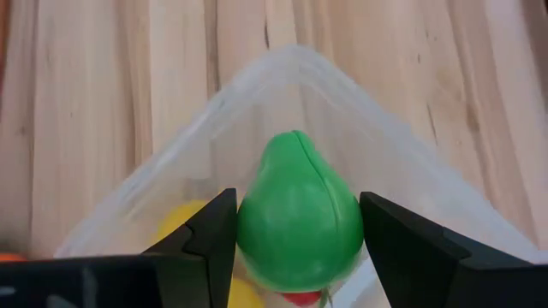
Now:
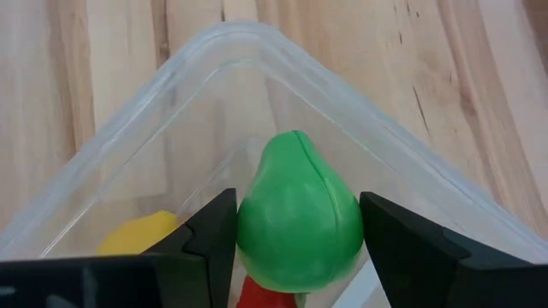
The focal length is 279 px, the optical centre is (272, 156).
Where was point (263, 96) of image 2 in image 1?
[297, 101]
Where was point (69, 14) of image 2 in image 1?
[134, 20]
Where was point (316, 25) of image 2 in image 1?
[346, 43]
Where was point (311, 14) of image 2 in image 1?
[342, 33]
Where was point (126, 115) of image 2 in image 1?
[179, 109]
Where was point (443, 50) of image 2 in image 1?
[455, 73]
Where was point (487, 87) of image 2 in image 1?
[491, 107]
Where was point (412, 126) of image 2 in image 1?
[423, 136]
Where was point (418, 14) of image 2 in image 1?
[435, 40]
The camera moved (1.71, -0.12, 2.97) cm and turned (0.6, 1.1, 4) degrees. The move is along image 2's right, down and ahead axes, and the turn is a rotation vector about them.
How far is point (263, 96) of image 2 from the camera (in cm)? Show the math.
Same point in image 1: (297, 101)
Lens distortion: small
With the camera's turn undone = (297, 101) rotated by (-0.6, -1.1, -4) degrees = (288, 103)
Shift in x = 288 − 263 = 25 px
Pixels from centre = 288 − 272 = 16 px
Depth = (focal length × move right − pixels from centre × move ahead) / shift = (279 × 1.71 − 16 × 2.97) / 25 = (477.09 − 47.52) / 25 = 429.57 / 25 = 17.2 cm
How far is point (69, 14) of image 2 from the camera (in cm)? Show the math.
Same point in image 1: (134, 20)
Lens distortion: small
With the camera's turn undone = (134, 20) rotated by (-0.6, -1.1, -4) degrees = (119, 32)
Shift in x = 119 − 69 = 50 px
Pixels from centre = 119 − 272 = -153 px
Depth = (focal length × move right − pixels from centre × move ahead) / shift = (279 × 1.71 − (-153) × 2.97) / 50 = (477.09 − (-454.41)) / 50 = 931.5 / 50 = 18.6 cm
